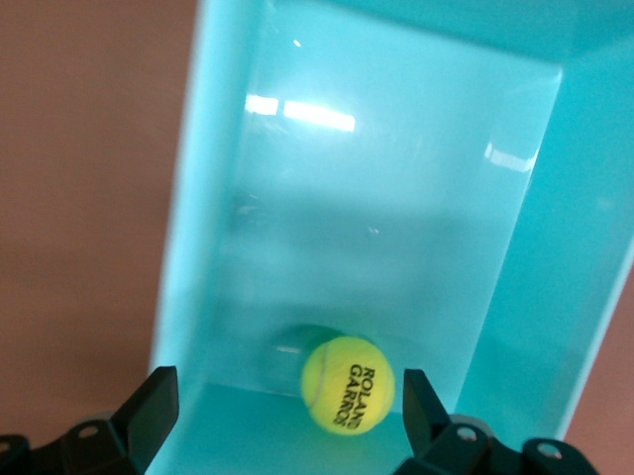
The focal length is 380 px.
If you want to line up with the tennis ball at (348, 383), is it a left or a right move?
From what I can see, right.

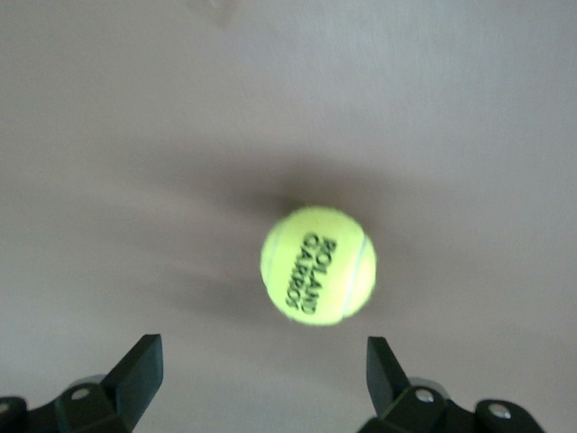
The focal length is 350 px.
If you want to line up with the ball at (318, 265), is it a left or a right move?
From what I can see, right.

